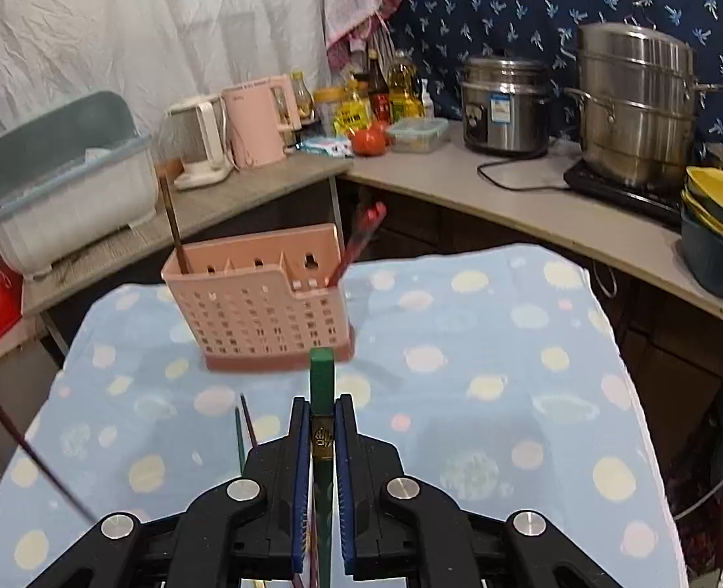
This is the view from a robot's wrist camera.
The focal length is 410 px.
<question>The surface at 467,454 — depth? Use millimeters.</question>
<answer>342 millimeters</answer>
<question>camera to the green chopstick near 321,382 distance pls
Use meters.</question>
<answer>0.108 meters</answer>
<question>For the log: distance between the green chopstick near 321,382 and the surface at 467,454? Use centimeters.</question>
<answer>28.5 centimeters</answer>
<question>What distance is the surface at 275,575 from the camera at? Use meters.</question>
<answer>0.059 meters</answer>
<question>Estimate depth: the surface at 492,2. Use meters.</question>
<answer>0.978 meters</answer>
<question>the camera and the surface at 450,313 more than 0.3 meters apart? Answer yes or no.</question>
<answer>Yes</answer>
